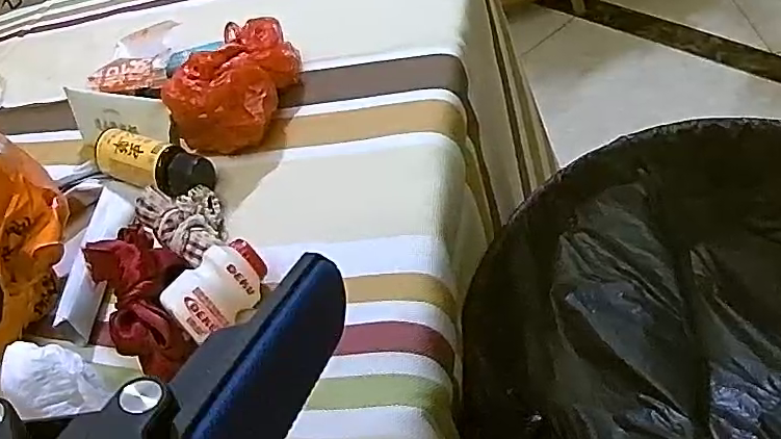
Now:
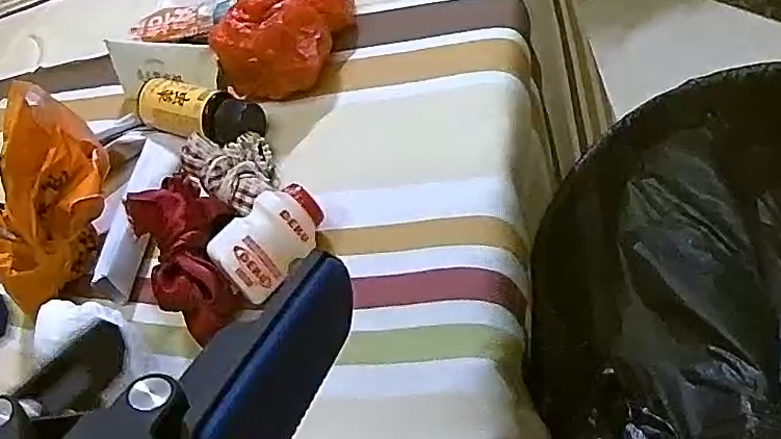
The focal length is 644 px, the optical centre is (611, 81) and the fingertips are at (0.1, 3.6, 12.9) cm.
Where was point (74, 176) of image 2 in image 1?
[36, 222]
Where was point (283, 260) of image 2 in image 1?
[230, 311]
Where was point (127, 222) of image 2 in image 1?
[86, 268]
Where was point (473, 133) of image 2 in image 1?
[408, 192]
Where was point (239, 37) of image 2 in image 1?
[190, 94]
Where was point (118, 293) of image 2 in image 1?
[78, 336]
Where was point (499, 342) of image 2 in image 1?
[428, 392]
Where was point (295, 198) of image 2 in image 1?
[241, 253]
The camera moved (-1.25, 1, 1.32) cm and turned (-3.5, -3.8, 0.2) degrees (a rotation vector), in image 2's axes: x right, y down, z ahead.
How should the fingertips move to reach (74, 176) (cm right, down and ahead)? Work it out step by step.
In image 1: (36, 222)
Lens distortion: too large to triangulate
Depth ≈ 18.1 cm
Right of the camera ≈ -20.7 cm
Down from the camera ≈ 3.6 cm
Offset = (right, down, depth) - fingertips = (-20.7, 3.6, 18.1) - (0.1, 3.6, 12.9) = (-20.8, 0.0, 5.2) cm
Between the fingers? no
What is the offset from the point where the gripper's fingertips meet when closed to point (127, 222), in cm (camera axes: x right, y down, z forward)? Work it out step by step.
In image 1: (86, 268)
Lens distortion: too large to triangulate
Depth ≈ 18.8 cm
Right of the camera ≈ -18.3 cm
Down from the camera ≈ 5.3 cm
Offset = (right, down, depth) - fingertips = (-18.3, 5.3, 18.8) - (0.1, 3.6, 12.9) = (-18.4, 1.7, 5.9) cm
Between the fingers? no
